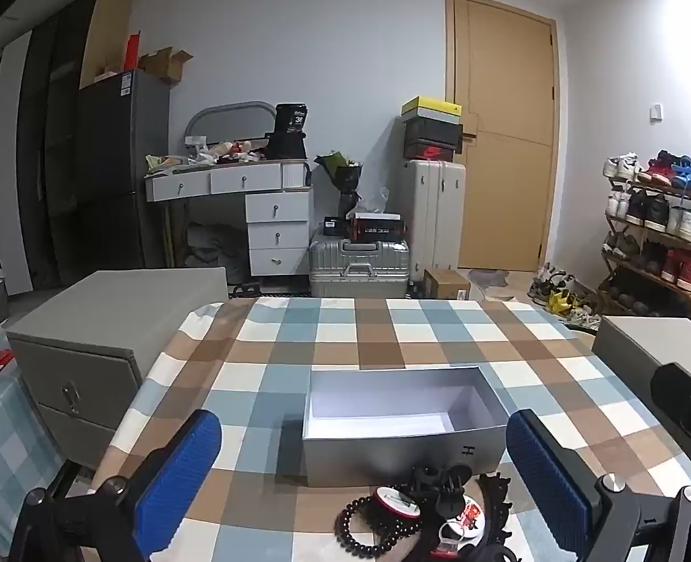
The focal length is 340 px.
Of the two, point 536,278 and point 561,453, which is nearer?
point 561,453

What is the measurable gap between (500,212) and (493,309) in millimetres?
1828

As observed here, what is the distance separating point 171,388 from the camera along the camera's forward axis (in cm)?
37.7

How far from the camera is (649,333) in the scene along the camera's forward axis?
414 millimetres

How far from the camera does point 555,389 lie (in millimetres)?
373

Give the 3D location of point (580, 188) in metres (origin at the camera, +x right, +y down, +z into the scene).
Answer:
(1.609, -0.700, 1.849)

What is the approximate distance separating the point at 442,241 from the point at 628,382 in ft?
4.568

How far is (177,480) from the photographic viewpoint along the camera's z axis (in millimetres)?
69

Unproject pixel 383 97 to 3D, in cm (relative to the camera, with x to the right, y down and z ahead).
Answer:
(22.4, -118.4, 191.6)

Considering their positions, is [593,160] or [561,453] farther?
[593,160]

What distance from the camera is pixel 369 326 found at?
0.549 metres

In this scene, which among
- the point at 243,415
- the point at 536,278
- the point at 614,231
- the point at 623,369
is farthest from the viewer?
the point at 536,278

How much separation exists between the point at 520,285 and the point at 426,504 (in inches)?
83.03

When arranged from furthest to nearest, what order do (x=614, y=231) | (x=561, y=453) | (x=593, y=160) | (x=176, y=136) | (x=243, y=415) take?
(x=176, y=136), (x=593, y=160), (x=614, y=231), (x=243, y=415), (x=561, y=453)

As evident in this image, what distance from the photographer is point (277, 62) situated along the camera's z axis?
5.964 feet

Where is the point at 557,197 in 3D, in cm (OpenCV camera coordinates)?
(155.7, -67.0, 208.7)

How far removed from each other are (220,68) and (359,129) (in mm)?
1052

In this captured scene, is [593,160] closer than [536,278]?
Yes

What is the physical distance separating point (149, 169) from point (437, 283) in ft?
5.701

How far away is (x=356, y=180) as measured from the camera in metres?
1.928

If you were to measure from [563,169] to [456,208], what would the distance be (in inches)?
46.62

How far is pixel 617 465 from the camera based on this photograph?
229mm

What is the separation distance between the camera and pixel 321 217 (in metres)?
2.113
